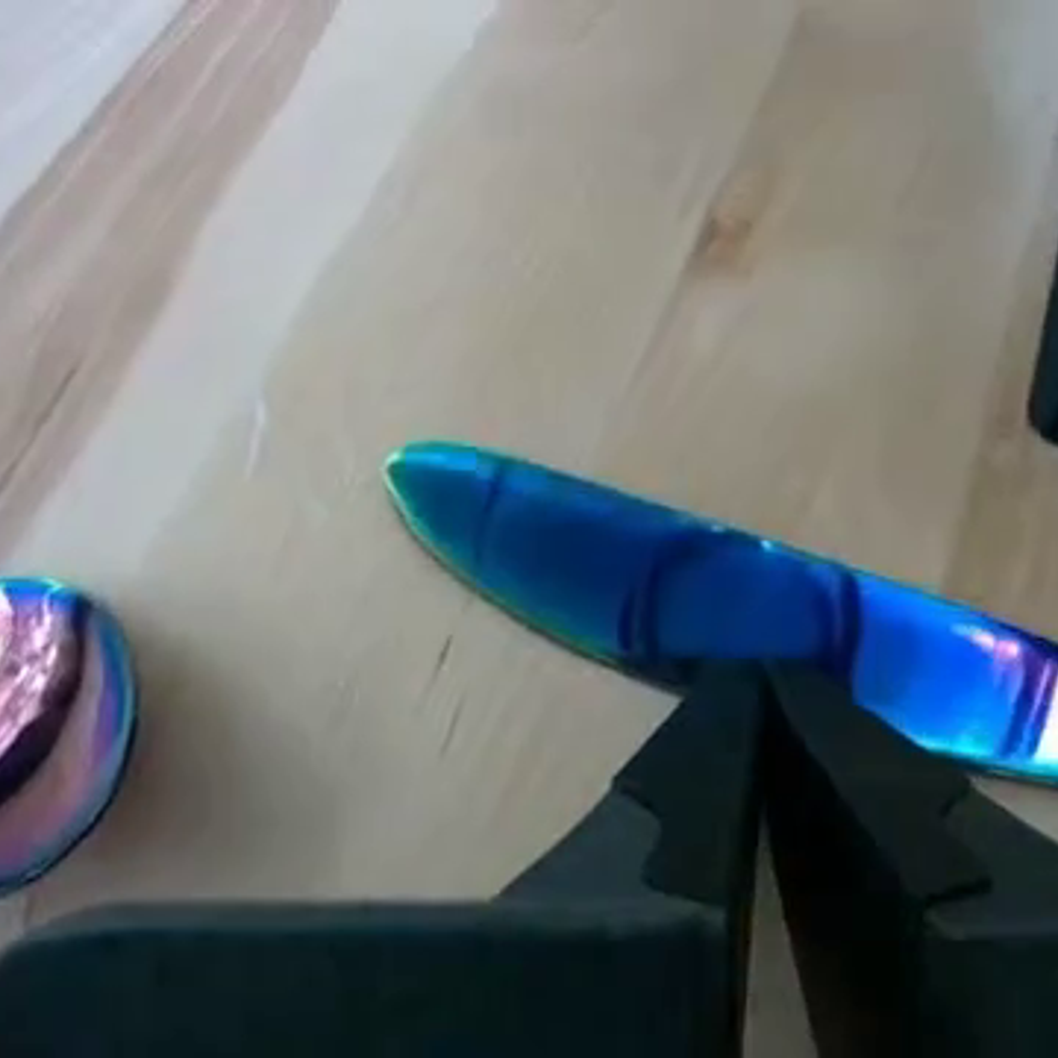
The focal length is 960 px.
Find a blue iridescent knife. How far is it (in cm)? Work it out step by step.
Position in the image: (668, 592)
Opposite edges: (970, 762), (1013, 630)
Span in pixels = √((1013 − 970)² + (762 − 630)²) = 139 px
Actual span ≈ 1.5 cm
Depth = focal length × actual span ÷ span in pixels = 960 × 1.5 ÷ 139 = 10.4 cm
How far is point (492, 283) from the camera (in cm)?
12.8
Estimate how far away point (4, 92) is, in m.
0.136
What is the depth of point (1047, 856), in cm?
6.3
